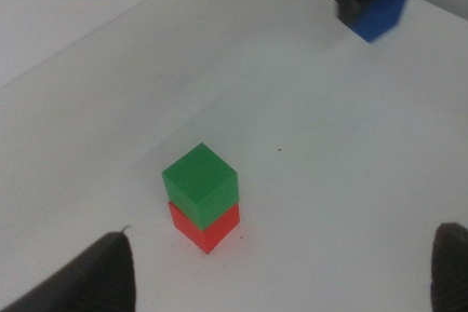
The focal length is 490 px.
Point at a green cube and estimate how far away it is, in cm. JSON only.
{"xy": [199, 178], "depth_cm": 44.5}
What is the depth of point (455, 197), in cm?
54.3
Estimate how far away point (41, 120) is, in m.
0.62
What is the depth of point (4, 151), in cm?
59.7
